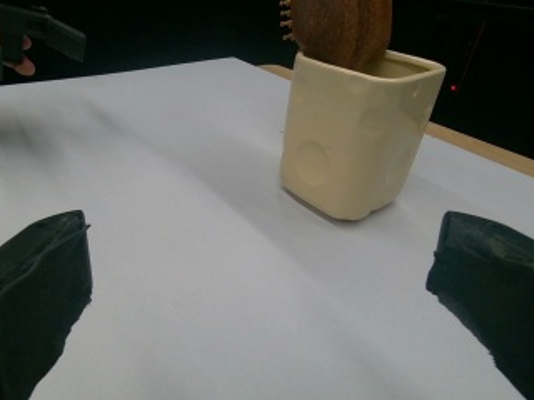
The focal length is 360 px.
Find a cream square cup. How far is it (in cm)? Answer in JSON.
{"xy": [359, 112], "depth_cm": 22.2}
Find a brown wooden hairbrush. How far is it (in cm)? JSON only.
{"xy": [339, 29], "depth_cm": 24.0}
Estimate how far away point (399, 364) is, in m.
0.18
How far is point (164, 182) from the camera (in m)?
0.31
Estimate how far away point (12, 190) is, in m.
0.29
